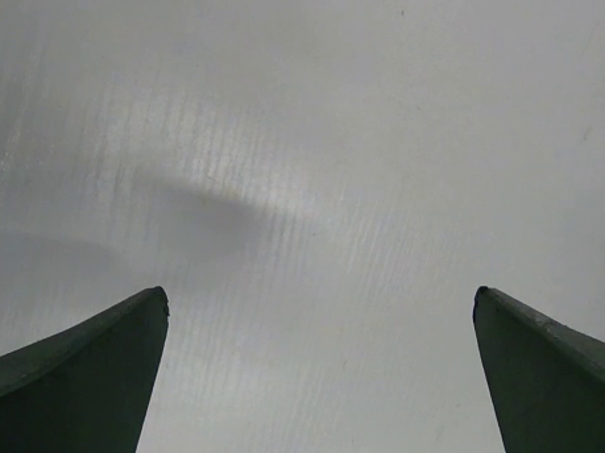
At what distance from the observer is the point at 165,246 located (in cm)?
19.1

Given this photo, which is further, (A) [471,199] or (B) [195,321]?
(A) [471,199]

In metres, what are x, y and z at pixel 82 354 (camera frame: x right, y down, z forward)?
(-0.042, 0.024, 0.098)

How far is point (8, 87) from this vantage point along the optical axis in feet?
0.530

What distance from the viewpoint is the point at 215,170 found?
194mm

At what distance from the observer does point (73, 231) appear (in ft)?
0.579

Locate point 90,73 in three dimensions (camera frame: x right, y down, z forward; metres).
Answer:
(-0.068, -0.050, 0.171)

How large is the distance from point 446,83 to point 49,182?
16.9 cm

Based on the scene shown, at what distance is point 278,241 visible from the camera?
0.211 metres

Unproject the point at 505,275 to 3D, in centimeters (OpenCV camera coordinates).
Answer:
(11.0, 2.7, 27.4)

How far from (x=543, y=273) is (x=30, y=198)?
0.844 ft

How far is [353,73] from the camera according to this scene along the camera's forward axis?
0.213 meters

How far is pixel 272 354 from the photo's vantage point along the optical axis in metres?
0.219

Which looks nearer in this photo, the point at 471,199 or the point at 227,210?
the point at 227,210

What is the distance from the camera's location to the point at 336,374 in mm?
235

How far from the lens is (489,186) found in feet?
0.845

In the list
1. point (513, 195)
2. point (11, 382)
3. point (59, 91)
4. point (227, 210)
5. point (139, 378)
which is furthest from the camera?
point (513, 195)

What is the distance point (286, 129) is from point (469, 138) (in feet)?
0.316

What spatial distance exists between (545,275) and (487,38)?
0.447ft

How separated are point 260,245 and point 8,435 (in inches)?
5.36

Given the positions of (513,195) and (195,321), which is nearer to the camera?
(195,321)

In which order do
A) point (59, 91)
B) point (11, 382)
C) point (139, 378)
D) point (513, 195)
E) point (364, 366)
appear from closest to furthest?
point (11, 382) → point (139, 378) → point (59, 91) → point (364, 366) → point (513, 195)

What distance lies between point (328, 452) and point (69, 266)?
145mm
